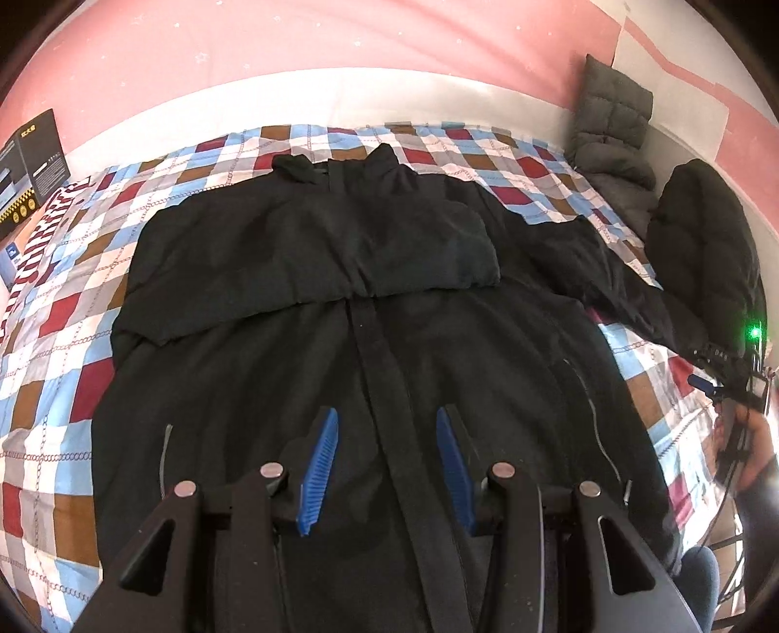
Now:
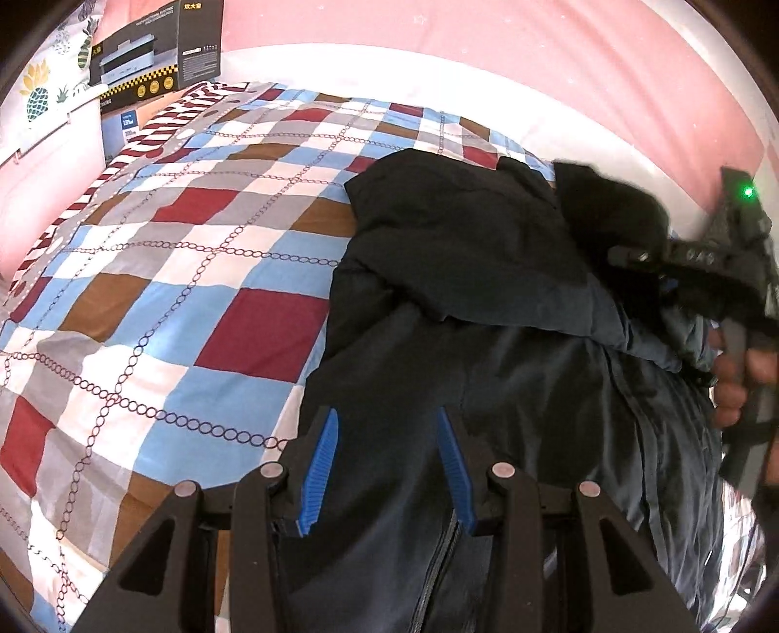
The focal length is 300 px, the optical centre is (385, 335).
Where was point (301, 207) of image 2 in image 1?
[114, 287]
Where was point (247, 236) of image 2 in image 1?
[85, 327]
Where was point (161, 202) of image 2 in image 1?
[41, 320]
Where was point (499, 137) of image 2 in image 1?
[301, 128]
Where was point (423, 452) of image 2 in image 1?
[141, 437]
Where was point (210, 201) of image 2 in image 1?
[66, 308]
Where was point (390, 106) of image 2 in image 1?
[196, 148]
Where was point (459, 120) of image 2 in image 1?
[260, 131]
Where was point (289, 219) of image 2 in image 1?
[107, 301]
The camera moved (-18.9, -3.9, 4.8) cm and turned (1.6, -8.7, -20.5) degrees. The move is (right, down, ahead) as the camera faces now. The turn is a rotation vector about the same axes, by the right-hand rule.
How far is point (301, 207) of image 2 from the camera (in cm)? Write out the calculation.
Match in image 1: (114, 287)
Lens distortion: too large to triangulate
Depth: about 28.0 cm
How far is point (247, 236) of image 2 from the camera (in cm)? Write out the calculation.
Match in image 1: (85, 327)
Lens distortion: too large to triangulate
Depth: about 23.9 cm
